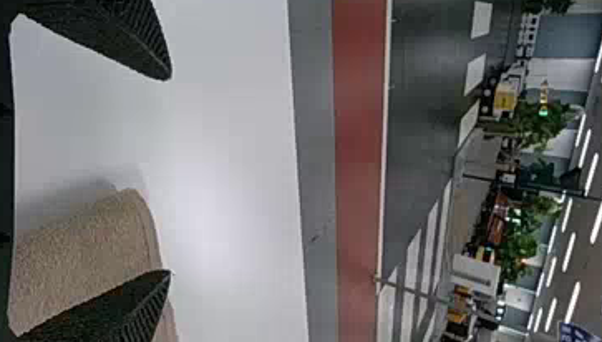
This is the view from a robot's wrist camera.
[request] Find the distance between point x=569, y=156 and the camera. I need it in feet.
[reply] ~39.4 ft.
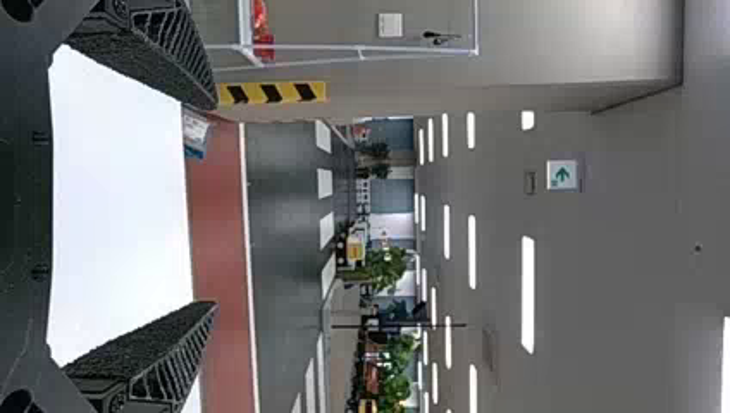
[request] Find the distance between point x=489, y=81 and the camera. I need it in feet.
[reply] ~6.6 ft.
